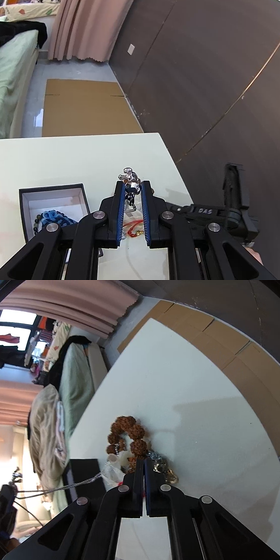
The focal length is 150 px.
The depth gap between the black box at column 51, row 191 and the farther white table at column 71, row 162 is 9.0 centimeters.
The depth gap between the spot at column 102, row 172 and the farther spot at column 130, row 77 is 93.3 centimeters.
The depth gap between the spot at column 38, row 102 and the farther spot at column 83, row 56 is 49.5 centimeters.
